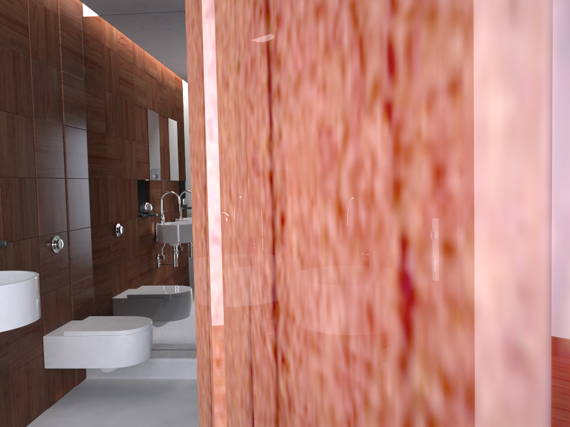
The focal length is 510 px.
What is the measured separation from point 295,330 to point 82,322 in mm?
2921

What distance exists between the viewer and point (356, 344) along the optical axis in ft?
0.80

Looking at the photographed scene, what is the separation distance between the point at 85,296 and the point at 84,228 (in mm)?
435

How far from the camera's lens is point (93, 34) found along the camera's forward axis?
329cm

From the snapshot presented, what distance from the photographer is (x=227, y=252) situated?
1.52ft

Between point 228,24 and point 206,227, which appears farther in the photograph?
point 206,227

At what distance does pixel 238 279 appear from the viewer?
43 cm

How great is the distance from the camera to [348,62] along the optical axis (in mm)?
239

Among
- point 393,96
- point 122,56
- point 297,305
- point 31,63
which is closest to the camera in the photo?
point 393,96

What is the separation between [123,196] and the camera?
131 inches

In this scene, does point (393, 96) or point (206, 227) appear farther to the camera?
point (206, 227)

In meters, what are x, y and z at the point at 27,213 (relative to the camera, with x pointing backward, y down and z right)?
(-2.65, 0.00, -1.34)

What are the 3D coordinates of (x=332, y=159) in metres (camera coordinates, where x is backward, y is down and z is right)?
(-0.26, -0.03, 0.02)

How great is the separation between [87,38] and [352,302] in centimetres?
351

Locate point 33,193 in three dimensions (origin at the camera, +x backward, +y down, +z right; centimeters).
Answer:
(-270, -11, -133)

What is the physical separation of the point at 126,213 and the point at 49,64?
1.00 m

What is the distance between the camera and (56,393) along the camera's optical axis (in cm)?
290

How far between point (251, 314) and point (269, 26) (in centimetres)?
21

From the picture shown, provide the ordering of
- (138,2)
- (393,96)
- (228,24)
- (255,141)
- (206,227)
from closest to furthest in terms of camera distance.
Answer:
(393,96)
(255,141)
(228,24)
(206,227)
(138,2)

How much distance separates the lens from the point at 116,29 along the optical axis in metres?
3.27

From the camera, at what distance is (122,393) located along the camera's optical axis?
301 centimetres

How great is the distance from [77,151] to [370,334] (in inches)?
129

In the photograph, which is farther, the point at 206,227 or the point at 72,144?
the point at 72,144
